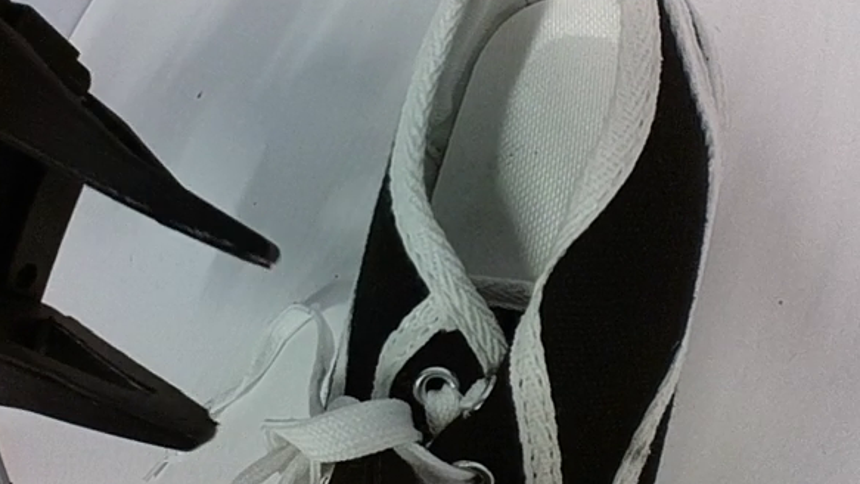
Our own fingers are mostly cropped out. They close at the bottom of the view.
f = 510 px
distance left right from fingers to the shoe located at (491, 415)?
Right by 0.7 inches
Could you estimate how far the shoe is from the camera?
2.9 inches
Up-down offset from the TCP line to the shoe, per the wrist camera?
Up by 1.0 inches
